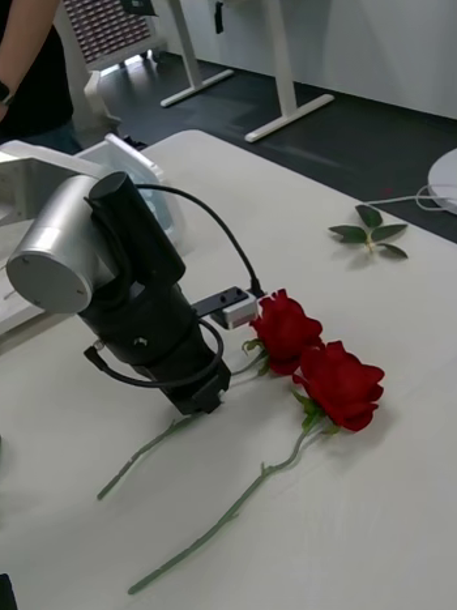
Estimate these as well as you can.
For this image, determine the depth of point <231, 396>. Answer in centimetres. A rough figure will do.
The camera is 58 cm from point <231, 396>.
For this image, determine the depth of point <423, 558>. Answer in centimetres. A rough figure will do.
The camera is 40 cm from point <423, 558>.
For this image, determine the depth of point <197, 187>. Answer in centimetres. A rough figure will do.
The camera is 98 cm from point <197, 187>.
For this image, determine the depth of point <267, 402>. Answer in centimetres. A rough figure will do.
The camera is 56 cm from point <267, 402>.
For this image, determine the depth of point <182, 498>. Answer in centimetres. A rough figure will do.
The camera is 49 cm from point <182, 498>.
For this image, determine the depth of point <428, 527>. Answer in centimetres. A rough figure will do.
The camera is 42 cm from point <428, 527>.
